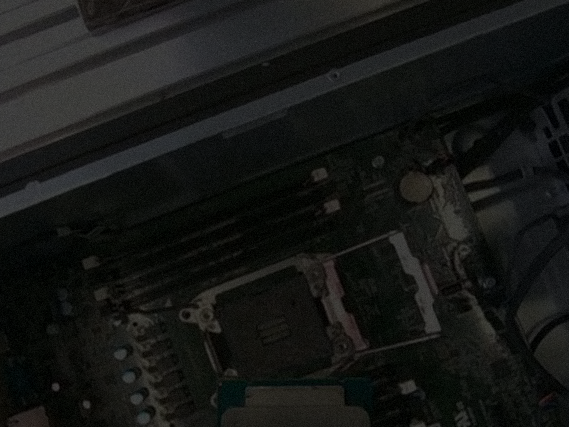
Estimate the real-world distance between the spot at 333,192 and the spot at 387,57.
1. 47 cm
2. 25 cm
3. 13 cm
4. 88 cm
3.
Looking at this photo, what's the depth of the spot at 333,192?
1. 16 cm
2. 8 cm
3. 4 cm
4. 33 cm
4.
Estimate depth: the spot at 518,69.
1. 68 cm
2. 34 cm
2.
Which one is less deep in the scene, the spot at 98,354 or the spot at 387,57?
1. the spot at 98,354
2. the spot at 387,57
2.
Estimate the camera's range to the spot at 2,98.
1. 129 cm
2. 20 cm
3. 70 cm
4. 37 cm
4.
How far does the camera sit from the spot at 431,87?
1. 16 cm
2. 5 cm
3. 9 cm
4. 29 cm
4.
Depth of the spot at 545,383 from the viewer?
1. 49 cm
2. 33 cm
2.
